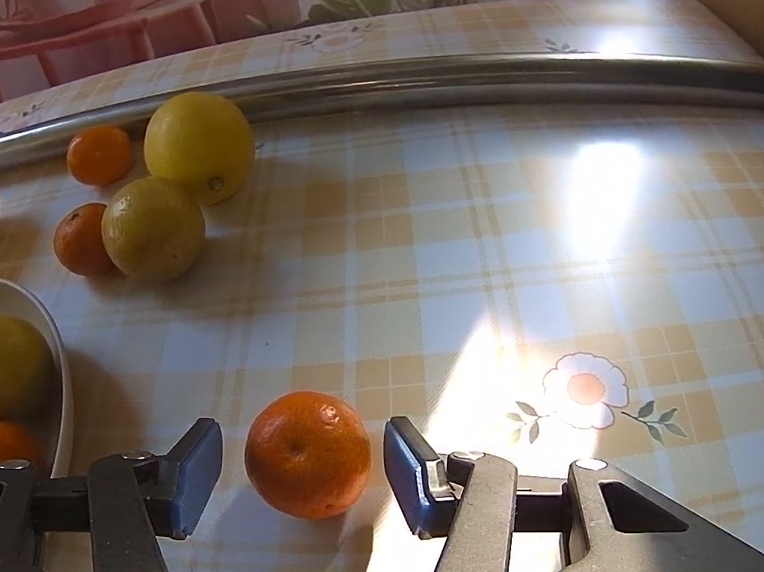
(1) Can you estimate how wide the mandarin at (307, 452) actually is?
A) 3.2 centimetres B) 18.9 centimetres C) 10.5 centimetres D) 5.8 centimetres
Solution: A)
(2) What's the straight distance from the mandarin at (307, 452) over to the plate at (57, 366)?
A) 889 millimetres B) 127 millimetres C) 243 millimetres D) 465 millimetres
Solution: B)
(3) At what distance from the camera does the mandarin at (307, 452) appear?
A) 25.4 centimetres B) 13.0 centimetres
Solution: B)
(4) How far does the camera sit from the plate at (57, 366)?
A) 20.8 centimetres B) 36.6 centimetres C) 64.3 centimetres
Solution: A)
